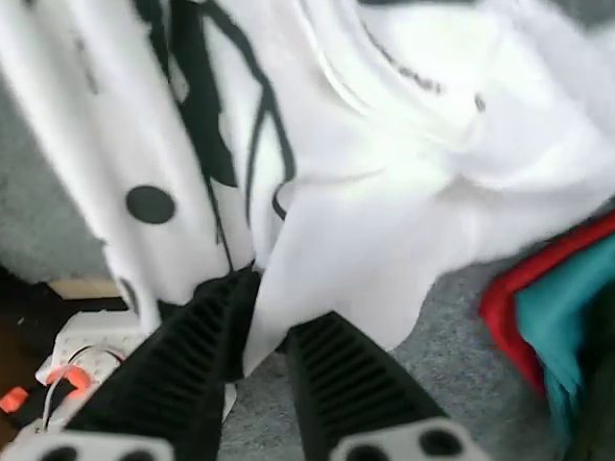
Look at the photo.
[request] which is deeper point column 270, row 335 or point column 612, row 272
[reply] point column 612, row 272
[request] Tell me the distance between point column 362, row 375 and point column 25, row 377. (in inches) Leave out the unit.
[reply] 9.6
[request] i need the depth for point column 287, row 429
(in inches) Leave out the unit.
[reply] 11.4
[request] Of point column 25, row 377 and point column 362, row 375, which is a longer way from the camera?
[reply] point column 25, row 377
